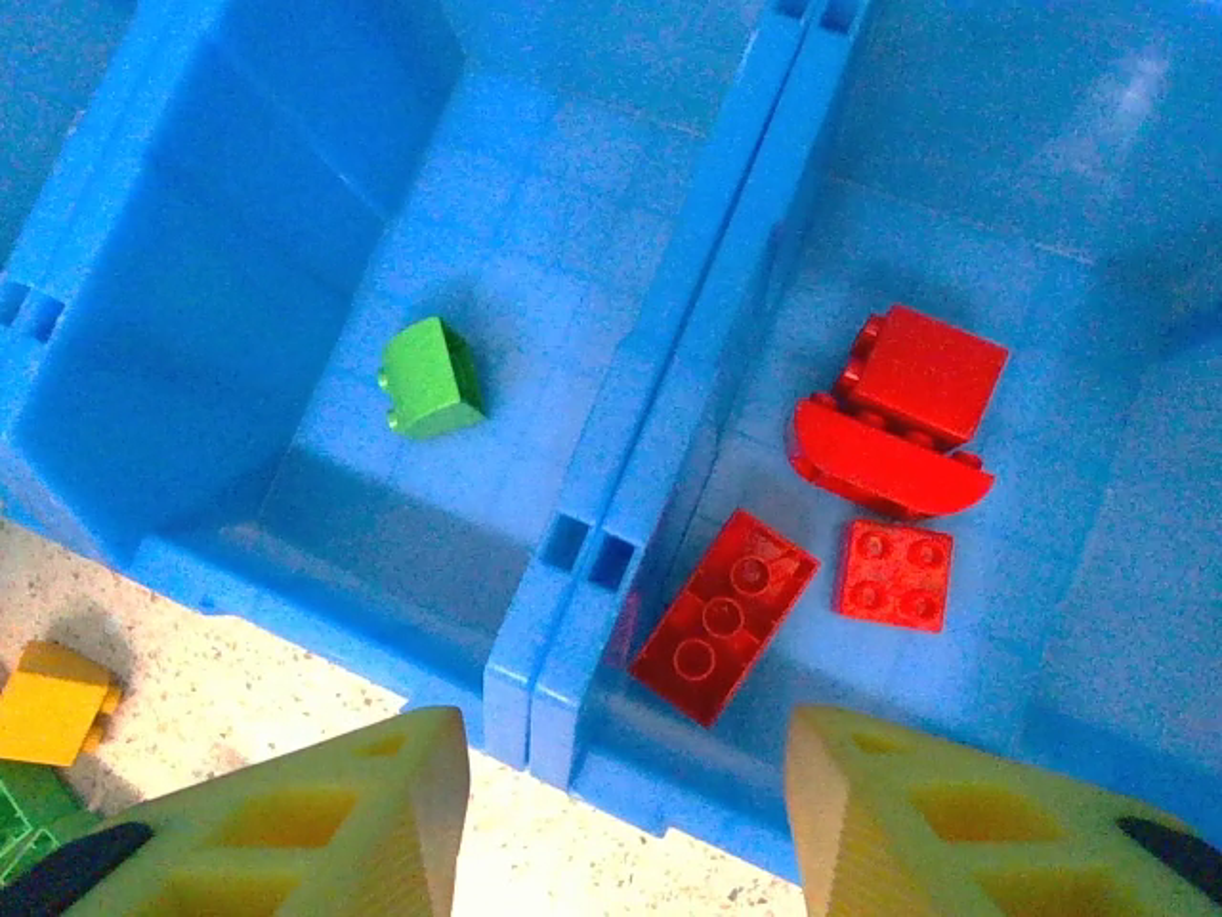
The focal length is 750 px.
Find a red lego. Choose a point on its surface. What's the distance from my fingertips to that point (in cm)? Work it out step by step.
Where the fingertips would meet: at (624, 743), depth ≈ 9.3 cm
Red lego: at (753, 574), depth ≈ 24.3 cm
Ahead = object depth − fingertip depth = 24.3 − 9.3 = 15.0 cm
Right of the fingertips ≈ 4.4 cm
Down from the fingertips ≈ 0.0 cm
Straight-line distance = √(ahead² + right² + down²) = √(15.0² + 4.4² + 0.0²) = 15.6 cm
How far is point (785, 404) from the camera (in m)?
0.266
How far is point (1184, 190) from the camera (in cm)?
20.6
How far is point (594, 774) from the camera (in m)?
0.206
